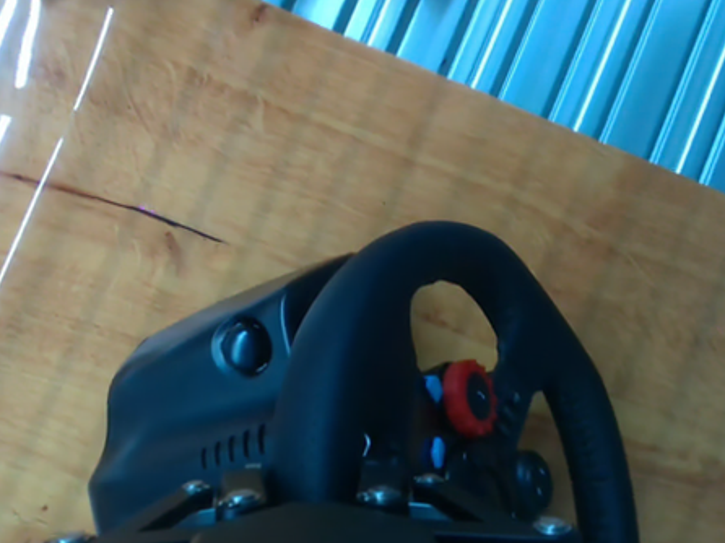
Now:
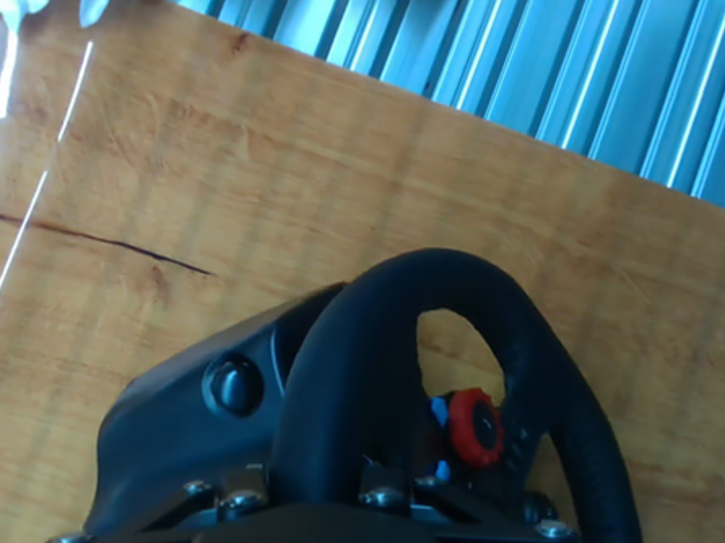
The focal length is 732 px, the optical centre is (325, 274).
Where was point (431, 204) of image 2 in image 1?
[442, 180]
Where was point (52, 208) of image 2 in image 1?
[69, 171]
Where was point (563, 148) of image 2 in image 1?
[575, 131]
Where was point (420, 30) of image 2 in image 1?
[437, 9]
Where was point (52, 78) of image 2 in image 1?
[72, 42]
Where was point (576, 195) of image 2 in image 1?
[586, 178]
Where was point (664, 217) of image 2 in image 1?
[671, 202]
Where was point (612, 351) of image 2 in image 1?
[614, 333]
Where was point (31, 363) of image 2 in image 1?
[44, 322]
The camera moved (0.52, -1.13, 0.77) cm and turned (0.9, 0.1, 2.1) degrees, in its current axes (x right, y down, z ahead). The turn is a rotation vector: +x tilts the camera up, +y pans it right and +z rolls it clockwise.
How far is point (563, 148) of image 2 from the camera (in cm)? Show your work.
Same point in image 1: (575, 131)
Lens distortion: small
With the camera's turn undone = (575, 131) rotated by (-0.9, -0.1, -2.1) degrees = (568, 134)
Parallax in y = 134 − 148 = -14 px
Pixels from centre = 134 − 274 = -140 px
Depth = (focal length × move down − pixels from centre × move ahead) / parallax = (732 × (-1.13) − (-140) × 0.77) / (-14) = (-827.16 − (-107.8)) / (-14) = -719.36 / (-14) = 51.4 cm
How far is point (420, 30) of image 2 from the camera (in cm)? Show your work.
Same point in image 1: (437, 9)
Lens distortion: small
With the camera's turn undone = (437, 9) rotated by (-0.9, -0.1, -2.1) degrees = (426, 18)
Parallax in y = 18 − 30 = -12 px
Pixels from centre = 18 − 274 = -256 px
Depth = (focal length × move down − pixels from centre × move ahead) / parallax = (732 × (-1.13) − (-256) × 0.77) / (-12) = (-827.16 − (-197.12)) / (-12) = -630.04 / (-12) = 52.5 cm
